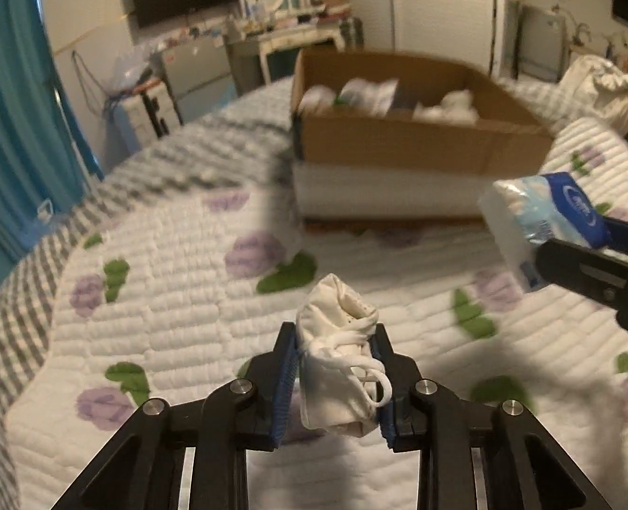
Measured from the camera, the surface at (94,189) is 12.4 inches away.
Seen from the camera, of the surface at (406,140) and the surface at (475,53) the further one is the surface at (475,53).
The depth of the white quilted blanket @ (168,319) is 7.5 inches.
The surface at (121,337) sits 7.1 inches from the camera.
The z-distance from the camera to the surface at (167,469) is 2.1 inches.
